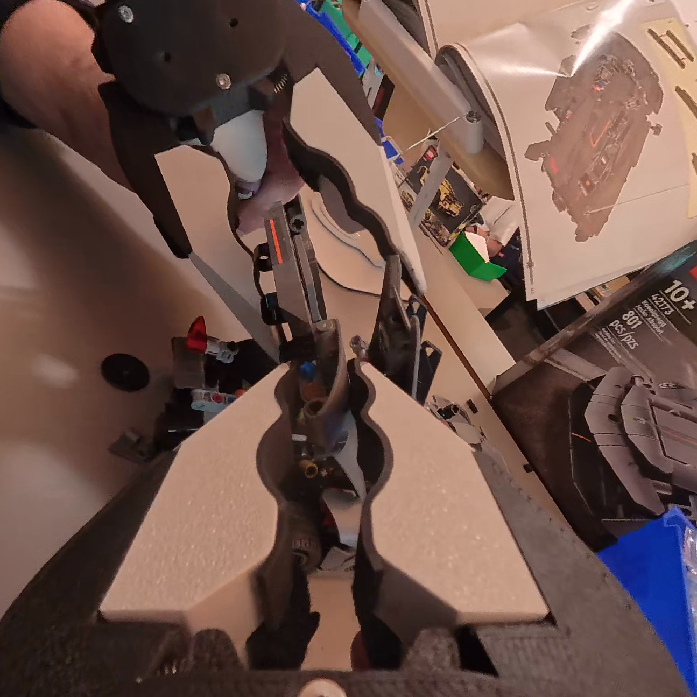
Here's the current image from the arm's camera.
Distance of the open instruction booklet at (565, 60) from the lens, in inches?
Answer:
15.3
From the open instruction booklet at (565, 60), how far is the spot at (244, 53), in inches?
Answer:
12.0
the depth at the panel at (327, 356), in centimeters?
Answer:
13.2
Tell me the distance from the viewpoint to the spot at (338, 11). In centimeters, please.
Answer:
97.4
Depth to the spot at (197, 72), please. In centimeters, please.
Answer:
18.7
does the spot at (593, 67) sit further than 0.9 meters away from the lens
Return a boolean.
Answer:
false
